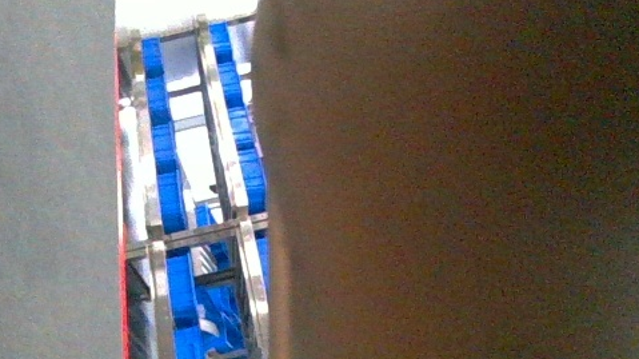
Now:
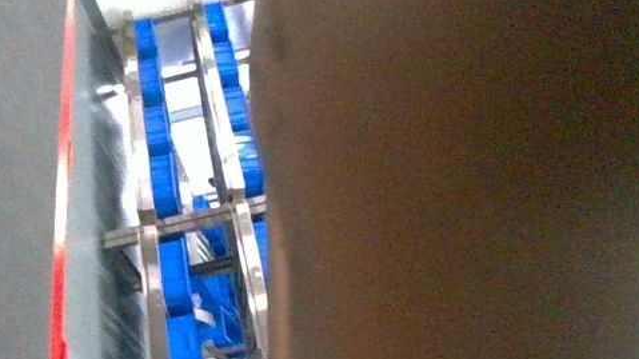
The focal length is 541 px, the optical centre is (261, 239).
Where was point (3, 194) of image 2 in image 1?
[91, 282]
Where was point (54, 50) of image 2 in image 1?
[108, 144]
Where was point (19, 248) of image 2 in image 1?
[102, 322]
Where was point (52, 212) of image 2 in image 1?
[117, 285]
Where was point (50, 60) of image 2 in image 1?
[106, 155]
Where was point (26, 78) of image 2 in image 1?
[95, 180]
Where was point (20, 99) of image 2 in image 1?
[93, 200]
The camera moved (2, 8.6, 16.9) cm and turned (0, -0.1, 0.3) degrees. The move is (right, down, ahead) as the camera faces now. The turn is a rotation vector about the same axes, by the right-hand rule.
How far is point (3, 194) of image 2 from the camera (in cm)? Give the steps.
In image 1: (91, 282)
Lens distortion: small
Corrected for the turn = (91, 282) rotated by (0, 0.1, -0.3) degrees = (92, 283)
Shift in x = 92 − 3 = 89 px
Pixels from centre = 92 − 261 = -169 px
Depth = (focal length × move right − pixels from centre × move ahead) / shift = (541 × 2 − (-169) × 16.9) / 89 = (1082 − (-2856.1)) / 89 = 3938.1 / 89 = 44.2 cm
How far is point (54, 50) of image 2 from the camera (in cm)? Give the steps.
In image 1: (108, 144)
Lens distortion: small
Corrected for the turn = (108, 144) rotated by (0, 0.1, -0.3) degrees = (109, 145)
Shift in y = 145 − 50 = 95 px
Pixels from centre = 145 − 239 = -94 px
Depth = (focal length × move down − pixels from centre × move ahead) / shift = (541 × 8.6 − (-94) × 16.9) / 95 = (4652.6 − (-1588.6)) / 95 = 6241.2 / 95 = 65.7 cm
